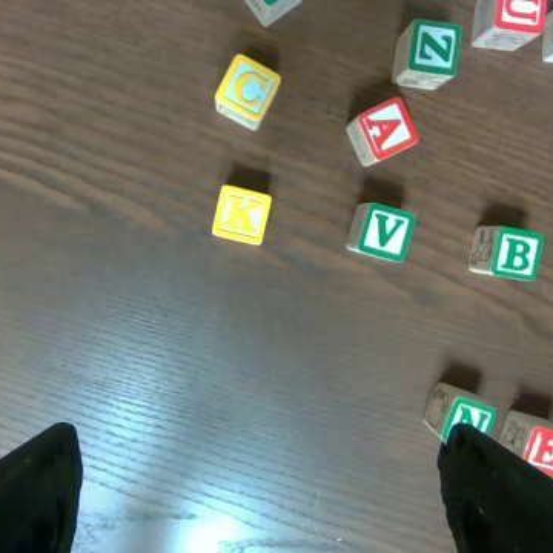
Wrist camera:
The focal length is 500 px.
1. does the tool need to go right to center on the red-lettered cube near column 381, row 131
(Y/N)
Y
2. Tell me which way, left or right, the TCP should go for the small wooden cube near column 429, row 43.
right
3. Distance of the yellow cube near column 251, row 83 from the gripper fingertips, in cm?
24 cm
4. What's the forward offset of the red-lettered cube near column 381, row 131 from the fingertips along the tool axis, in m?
0.23 m
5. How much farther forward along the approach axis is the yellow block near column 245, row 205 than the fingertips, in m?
0.21 m
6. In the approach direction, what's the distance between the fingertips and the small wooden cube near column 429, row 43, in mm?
250 mm
